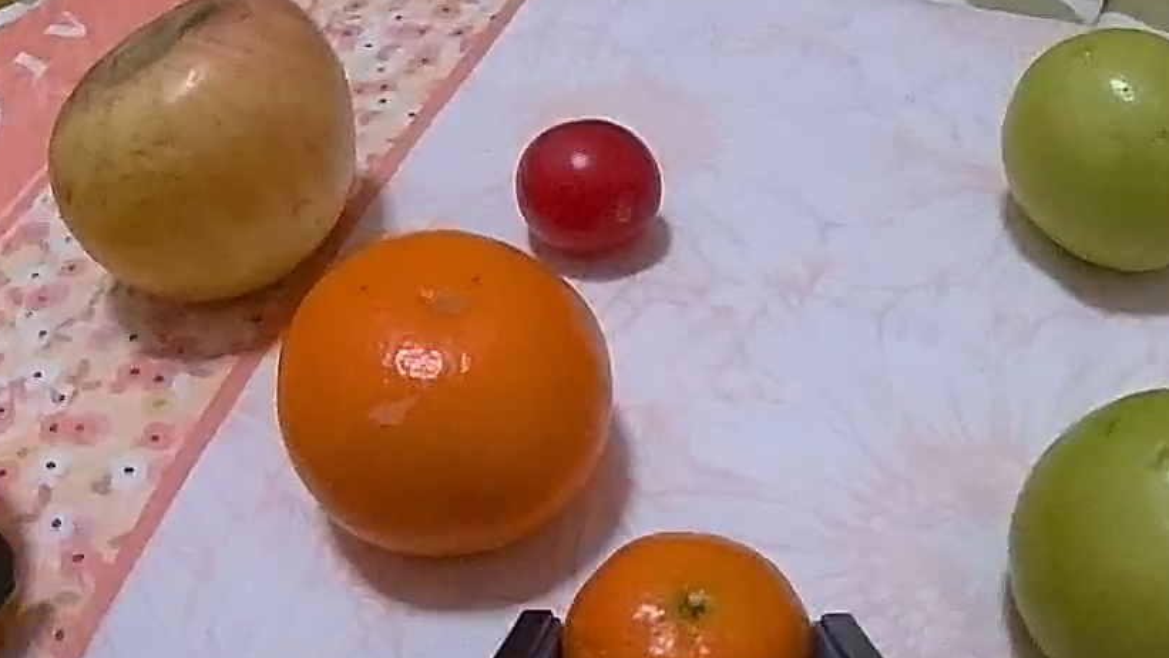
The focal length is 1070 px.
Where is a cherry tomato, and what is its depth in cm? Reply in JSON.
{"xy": [591, 188], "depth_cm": 22.3}
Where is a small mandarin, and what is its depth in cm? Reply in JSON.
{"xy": [688, 654], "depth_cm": 12.7}
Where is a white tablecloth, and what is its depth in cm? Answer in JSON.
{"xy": [837, 281], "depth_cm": 23.1}
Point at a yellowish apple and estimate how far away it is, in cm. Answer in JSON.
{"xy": [204, 160], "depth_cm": 19.3}
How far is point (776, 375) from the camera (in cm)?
21.4
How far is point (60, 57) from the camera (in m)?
0.304
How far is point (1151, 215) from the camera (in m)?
0.206
